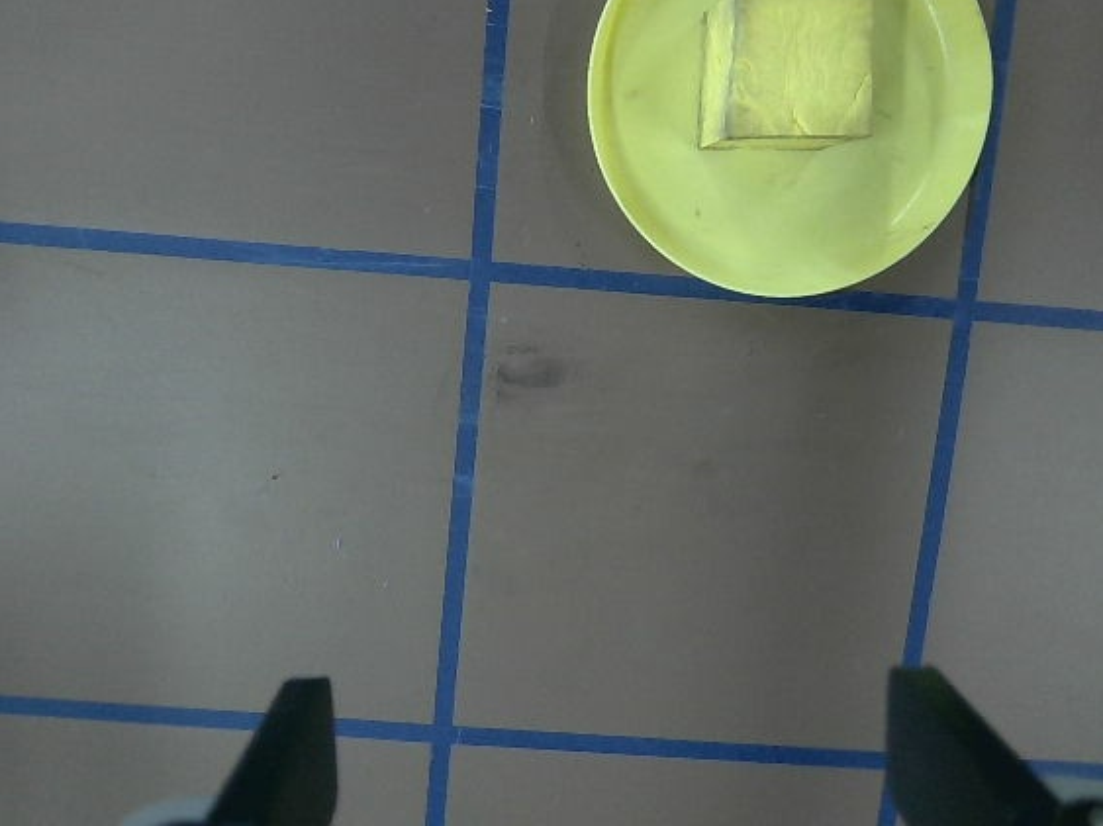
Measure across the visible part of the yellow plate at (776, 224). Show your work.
Real size ≈ 18.2 cm
Edges: (588, 91), (990, 91)
Apparent size = 990 - 588 = 402 px
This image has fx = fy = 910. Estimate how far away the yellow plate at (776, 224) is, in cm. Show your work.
Depth = focal length × real size / apparent size = 910 × 18.2 / 402 = 41.2 cm
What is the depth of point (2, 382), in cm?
43.3
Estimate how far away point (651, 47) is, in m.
0.42
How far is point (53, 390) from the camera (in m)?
0.43
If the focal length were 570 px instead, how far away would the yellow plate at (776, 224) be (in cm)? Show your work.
Depth = focal length × real size / apparent size = 570 × 18.2 / 402 = 25.8 cm
